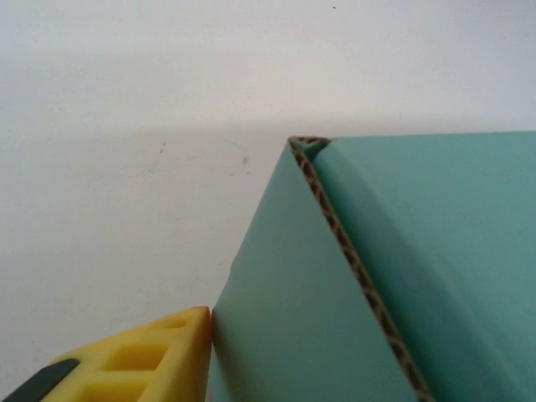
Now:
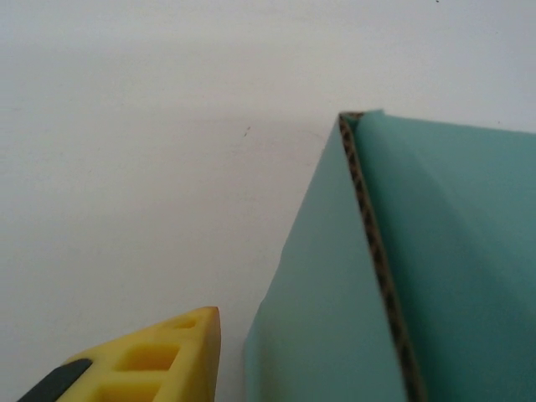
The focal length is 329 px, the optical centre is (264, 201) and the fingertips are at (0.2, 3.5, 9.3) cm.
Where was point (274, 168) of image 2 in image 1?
[196, 183]
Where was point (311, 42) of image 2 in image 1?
[218, 49]
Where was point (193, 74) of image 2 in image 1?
[94, 91]
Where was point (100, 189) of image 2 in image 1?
out of view
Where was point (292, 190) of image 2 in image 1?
[218, 204]
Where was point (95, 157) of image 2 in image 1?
out of view
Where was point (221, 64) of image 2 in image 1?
[125, 77]
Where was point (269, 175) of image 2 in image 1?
[191, 191]
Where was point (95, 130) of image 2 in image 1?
out of view
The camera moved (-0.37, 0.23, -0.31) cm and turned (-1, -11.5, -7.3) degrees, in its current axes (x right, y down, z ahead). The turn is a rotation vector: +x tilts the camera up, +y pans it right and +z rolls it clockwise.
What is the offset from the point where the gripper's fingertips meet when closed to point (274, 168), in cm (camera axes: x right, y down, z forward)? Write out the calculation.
In image 1: (196, 183)
Lens distortion: small
Corrected for the turn = (196, 183) rotated by (1, 11.5, 7.3) degrees = (266, 173)
Parallax in x = 266 - 274 = -8 px, too small to triangulate
Estimated depth ≈ 15.2 cm
Right of the camera = (x - centre x) · depth / focal length = (274 - 264) · 15.2 / 329 = 0.5 cm
Down from the camera = (y - centre y) · depth / focal length = (168 - 201) · 15.2 / 329 = -1.5 cm
Offset = (right, down, depth) - fingertips = (0.5, -1.5, 15.2) - (0.2, 3.5, 9.3) = (0.3, -5.0, 5.9) cm
Would closing now pinch that exact spot? no
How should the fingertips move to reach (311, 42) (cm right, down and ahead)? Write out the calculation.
In image 1: (218, 49)
Lens distortion: small
Corrected for the turn = (218, 49) rotated by (1, 11.5, 7.3) degrees = (304, 42)
Parallax in x = 304 - 311 = -7 px, too small to triangulate
Estimated depth ≈ 19.3 cm
Right of the camera = (x - centre x) · depth / focal length = (311 - 264) · 19.3 / 329 = 2.8 cm
Down from the camera = (y - centre y) · depth / focal length = (42 - 201) · 19.3 / 329 = -9.3 cm
Offset = (right, down, depth) - fingertips = (2.8, -9.3, 19.3) - (0.2, 3.5, 9.3) = (2.6, -12.8, 10.0) cm
Would closing now pinch that exact spot? no
